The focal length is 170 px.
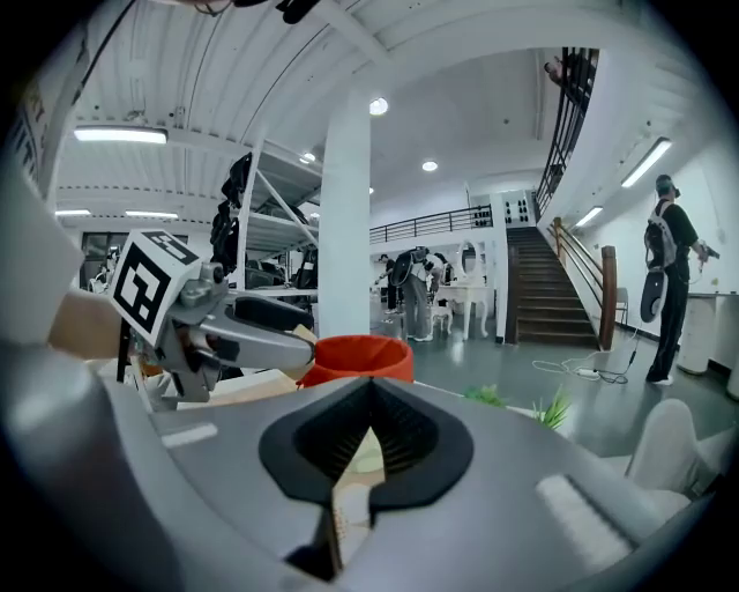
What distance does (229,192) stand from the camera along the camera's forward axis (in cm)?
83.2

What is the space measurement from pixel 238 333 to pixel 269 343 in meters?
0.026

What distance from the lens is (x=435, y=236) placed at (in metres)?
5.919

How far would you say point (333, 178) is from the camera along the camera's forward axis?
0.968 meters

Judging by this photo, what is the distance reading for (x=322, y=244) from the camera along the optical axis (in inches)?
40.07

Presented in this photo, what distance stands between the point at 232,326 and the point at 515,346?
2.638 meters

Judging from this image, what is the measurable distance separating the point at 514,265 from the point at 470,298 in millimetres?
736

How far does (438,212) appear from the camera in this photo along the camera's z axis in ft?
19.650

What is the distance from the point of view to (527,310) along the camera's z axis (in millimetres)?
2189

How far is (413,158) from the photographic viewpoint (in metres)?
4.971

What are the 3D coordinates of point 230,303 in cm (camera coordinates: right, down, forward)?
(-15.1, 1.2, 15.4)

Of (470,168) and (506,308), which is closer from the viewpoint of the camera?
(506,308)

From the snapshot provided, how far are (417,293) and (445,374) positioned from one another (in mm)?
1076

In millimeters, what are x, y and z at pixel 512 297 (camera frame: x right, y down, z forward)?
(1775, 76, 1890)

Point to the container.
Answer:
(359,356)

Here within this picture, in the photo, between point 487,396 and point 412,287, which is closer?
point 487,396

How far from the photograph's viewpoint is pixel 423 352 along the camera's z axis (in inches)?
78.71

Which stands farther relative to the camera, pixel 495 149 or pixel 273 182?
pixel 495 149
